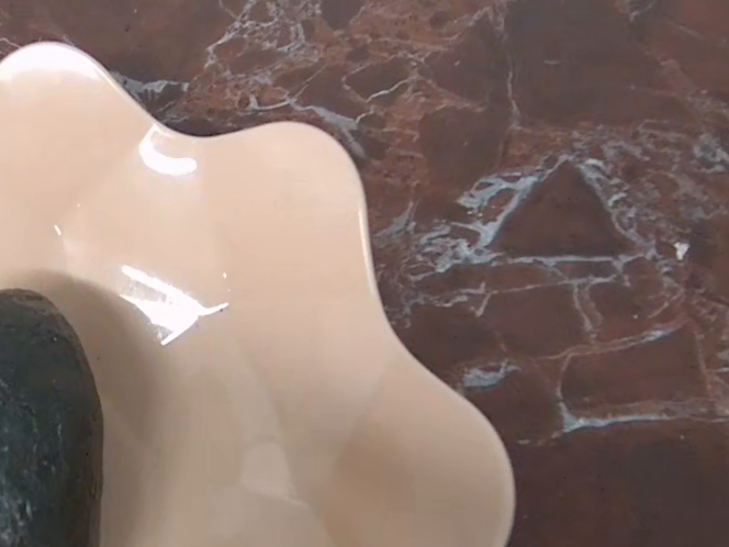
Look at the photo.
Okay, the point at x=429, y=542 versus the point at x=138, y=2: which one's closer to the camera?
point at x=429, y=542
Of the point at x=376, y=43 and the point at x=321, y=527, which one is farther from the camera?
point at x=376, y=43
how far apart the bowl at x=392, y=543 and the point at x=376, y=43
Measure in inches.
8.1
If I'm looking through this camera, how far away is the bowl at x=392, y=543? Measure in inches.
7.9
